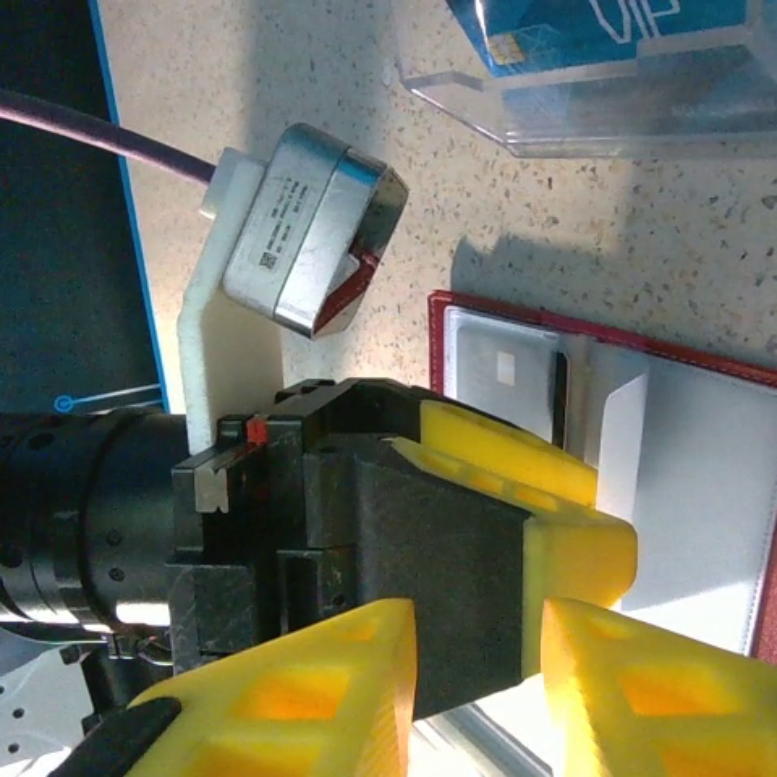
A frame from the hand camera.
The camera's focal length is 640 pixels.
If the blue credit card seen at column 611, row 33 is the target, which direction of camera turn would correct the aim, left or right?
right
With focus locked on the blue credit card seen at column 611, row 33, does the pale card seen at column 502, row 376 sit in front of the focus or behind the focus?
behind the focus
Looking from the bottom of the picture upward, is the pale card seen at column 502, row 376 seen earlier than the blue credit card seen at column 611, row 33?
yes
